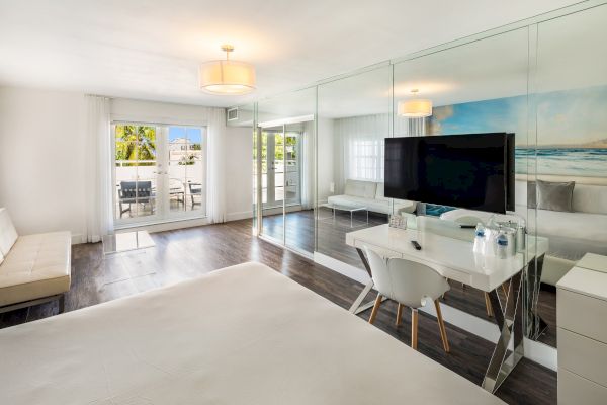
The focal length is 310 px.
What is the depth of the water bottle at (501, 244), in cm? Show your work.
Opposite edges: (502, 231), (502, 258)
Real span ≈ 19.4 cm
Span in the image = 258 − 231 = 27 px
Distance from the camera = focal length × real span / span in the image = 310 × 19.4 / 27 = 222.7 cm
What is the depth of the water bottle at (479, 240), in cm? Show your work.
Opposite edges: (481, 223), (478, 253)
Real span ≈ 22.4 cm
Span in the image = √((481 − 478)² + (253 − 223)²) = 30 px
Distance from the camera = focal length × real span / span in the image = 310 × 22.4 / 30 = 231.5 cm
